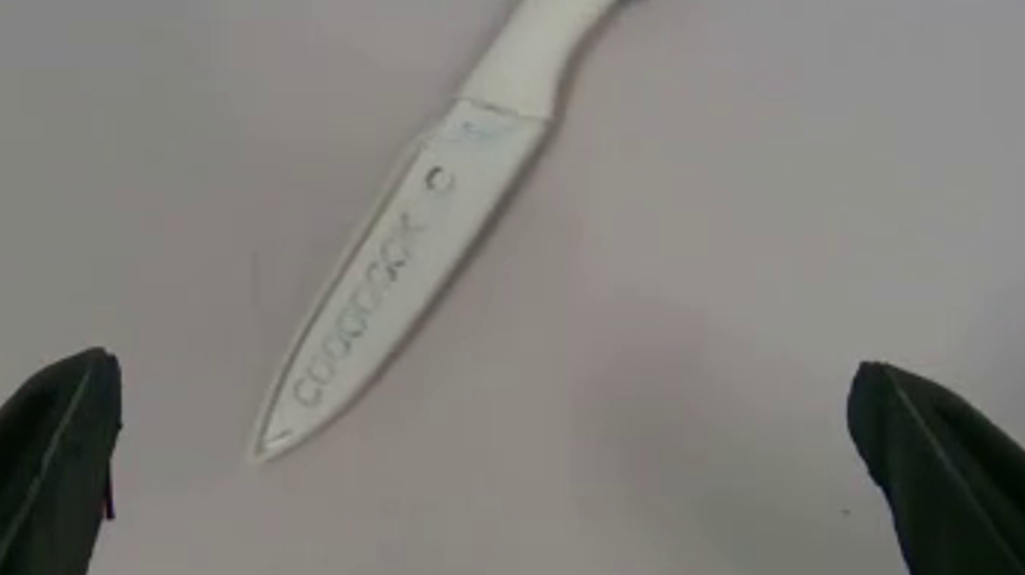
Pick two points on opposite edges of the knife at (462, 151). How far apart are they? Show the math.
Real size ~ 3.0 cm
Endpoints: (431, 130), (517, 189)
Size in pixels = sqrt((517 - 431)**2 + (189 - 130)**2) = 104 px
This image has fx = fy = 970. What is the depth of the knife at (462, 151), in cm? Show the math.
Depth = focal length * real size / size in pixels = 970 * 3.0 / 104 = 28.0 cm
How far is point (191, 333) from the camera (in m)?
0.291
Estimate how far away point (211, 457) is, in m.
0.289
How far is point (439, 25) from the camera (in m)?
0.278
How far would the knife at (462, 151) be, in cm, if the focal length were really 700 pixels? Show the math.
Depth = focal length * real size / size in pixels = 700 * 3.0 / 104 = 20.2 cm
